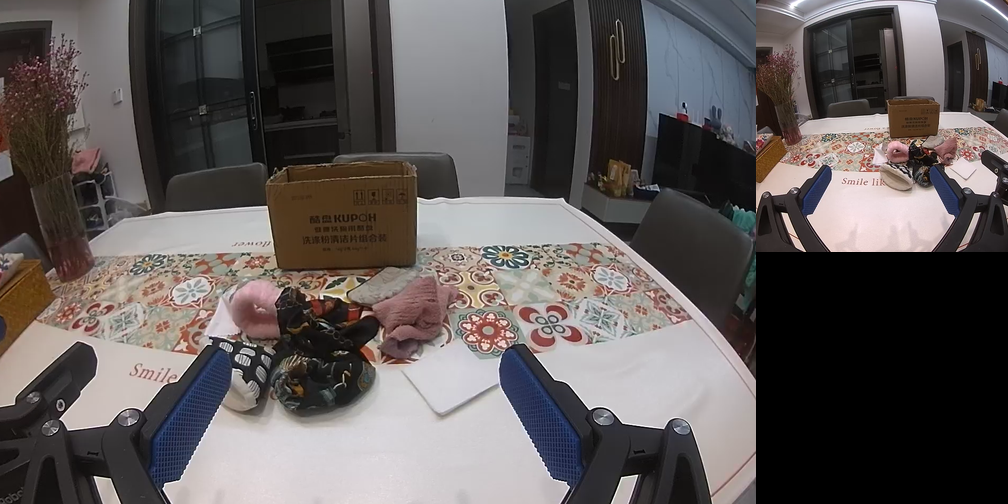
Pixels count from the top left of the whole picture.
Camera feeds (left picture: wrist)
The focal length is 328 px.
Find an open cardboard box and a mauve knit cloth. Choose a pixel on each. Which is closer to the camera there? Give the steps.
Open cardboard box: at (342, 218), depth ≈ 49.8 cm
Mauve knit cloth: at (414, 311), depth ≈ 36.7 cm
Depths: 36.7 < 49.8
Answer: mauve knit cloth
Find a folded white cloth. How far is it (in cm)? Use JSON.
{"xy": [453, 383], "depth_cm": 30.9}
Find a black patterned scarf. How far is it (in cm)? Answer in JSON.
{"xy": [325, 348], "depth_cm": 32.6}
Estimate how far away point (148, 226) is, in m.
0.824
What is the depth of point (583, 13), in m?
1.726
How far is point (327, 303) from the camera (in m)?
0.411
